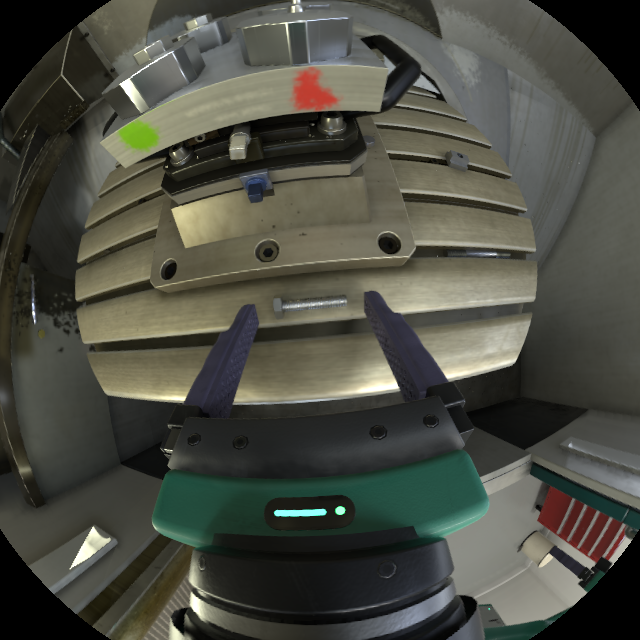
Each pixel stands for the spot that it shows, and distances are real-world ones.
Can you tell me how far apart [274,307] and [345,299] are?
0.180ft

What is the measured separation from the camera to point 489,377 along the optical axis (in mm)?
739

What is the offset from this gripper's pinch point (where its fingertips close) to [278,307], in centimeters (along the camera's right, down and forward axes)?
(-2.4, 0.0, 0.3)

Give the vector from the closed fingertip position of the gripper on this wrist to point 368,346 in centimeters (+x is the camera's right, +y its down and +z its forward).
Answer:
(4.6, 3.1, 1.5)

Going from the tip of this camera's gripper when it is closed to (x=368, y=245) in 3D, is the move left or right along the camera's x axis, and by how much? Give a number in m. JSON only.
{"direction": "right", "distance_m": 0.045}

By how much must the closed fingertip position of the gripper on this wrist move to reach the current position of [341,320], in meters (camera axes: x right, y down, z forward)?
(0.025, 0.009, 0.024)

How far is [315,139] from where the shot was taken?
114mm

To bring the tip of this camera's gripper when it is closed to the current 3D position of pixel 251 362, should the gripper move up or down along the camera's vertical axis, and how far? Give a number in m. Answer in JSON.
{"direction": "down", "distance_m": 0.044}

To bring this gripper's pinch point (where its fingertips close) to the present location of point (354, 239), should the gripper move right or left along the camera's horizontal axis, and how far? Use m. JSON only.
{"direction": "right", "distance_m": 0.034}

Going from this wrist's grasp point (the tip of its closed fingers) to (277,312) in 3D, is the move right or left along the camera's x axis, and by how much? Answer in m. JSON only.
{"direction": "left", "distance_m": 0.025}

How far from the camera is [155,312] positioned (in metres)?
0.190

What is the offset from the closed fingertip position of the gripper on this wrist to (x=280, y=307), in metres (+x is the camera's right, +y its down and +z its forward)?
(-0.022, 0.000, 0.003)

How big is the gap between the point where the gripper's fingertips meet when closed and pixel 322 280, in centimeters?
3.4

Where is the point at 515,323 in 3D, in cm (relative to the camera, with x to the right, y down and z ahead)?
(20.6, 0.4, 18.2)

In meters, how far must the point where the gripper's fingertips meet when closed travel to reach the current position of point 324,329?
0.044

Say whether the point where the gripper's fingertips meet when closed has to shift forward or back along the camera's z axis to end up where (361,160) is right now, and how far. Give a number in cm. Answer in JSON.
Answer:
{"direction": "back", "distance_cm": 3.5}

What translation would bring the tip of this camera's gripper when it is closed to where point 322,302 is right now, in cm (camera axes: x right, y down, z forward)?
(0.9, -0.4, 0.9)

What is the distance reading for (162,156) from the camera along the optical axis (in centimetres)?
11.1
